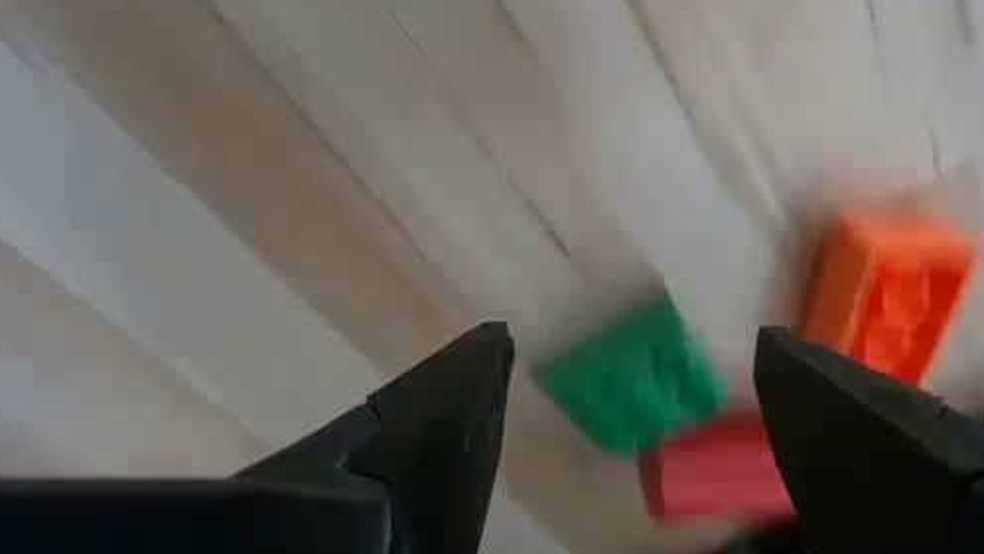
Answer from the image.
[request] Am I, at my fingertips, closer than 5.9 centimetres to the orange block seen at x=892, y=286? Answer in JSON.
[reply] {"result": false}
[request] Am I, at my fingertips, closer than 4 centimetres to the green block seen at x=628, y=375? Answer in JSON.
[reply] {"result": false}
